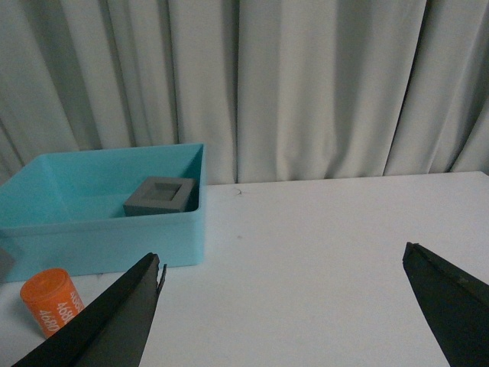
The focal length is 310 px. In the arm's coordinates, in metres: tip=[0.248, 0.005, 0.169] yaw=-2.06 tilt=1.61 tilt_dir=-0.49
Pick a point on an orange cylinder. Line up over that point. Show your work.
Orange cylinder: pixel (50, 294)
Going straight down, the gripper lands: below the picture
Error right in the picture ≈ -0.215 m
Error up in the picture ≈ 0.146 m
Picture right, in the arm's axes = (cos(yaw), sin(yaw)) = (cos(-2.06), sin(-2.06)) = (-0.470, -0.883)
Picture up, in the arm's axes = (-sin(yaw), cos(yaw)) = (0.883, -0.470)
Move = error right × picture right + error up × picture up = -0.215 × (-0.470, -0.883) + 0.146 × (0.883, -0.470) = (0.230, 0.121) m
Goal = tip + move = (0.248, 0.005) + (0.230, 0.121) = (0.478, 0.126) m
Length of the move = √(0.230² + 0.121²) = 0.260 m
Lined up already (within 0.02 m)? 0.260 ≥ 0.02, so no
